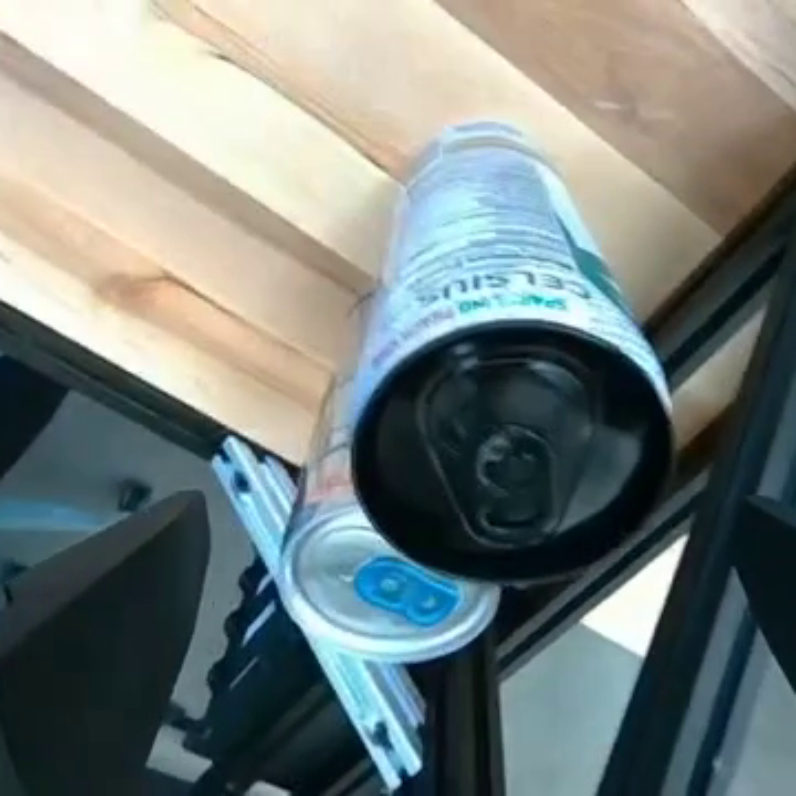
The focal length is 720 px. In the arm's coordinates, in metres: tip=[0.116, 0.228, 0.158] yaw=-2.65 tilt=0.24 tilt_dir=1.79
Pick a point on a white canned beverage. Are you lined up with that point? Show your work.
White canned beverage: at (503, 332)
Going straight down, the gripper lands at: (489, 460)
Error right in the picture ~ 0.001 m
Error up in the picture ~ 0.022 m
Picture right, in the arm's axes = (cos(yaw), sin(yaw)) = (cos(-2.65), sin(-2.65)) = (-0.882, -0.472)
Picture up, in the arm's axes = (-sin(yaw), cos(yaw)) = (0.472, -0.882)
Move = error right * picture right + error up * picture up = 0.001 * (-0.882, -0.472) + 0.022 * (0.472, -0.882) = (0.010, -0.020) m
Goal = tip + move = (0.116, 0.228) + (0.010, -0.020) = (0.126, 0.208) m
Length of the move = sqrt(0.010**2 + (-0.020)**2) = 0.022 m
Lined up (within 0.02 m)? 0.022 >= 0.02, so no
